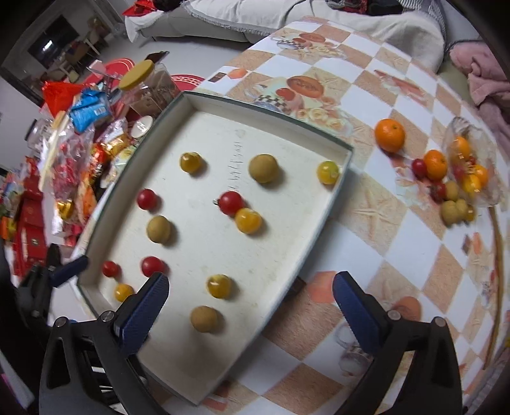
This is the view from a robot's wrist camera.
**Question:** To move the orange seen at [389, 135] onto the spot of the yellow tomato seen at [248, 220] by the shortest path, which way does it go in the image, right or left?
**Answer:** left

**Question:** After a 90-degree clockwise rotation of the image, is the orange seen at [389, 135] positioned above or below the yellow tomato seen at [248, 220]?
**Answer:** below

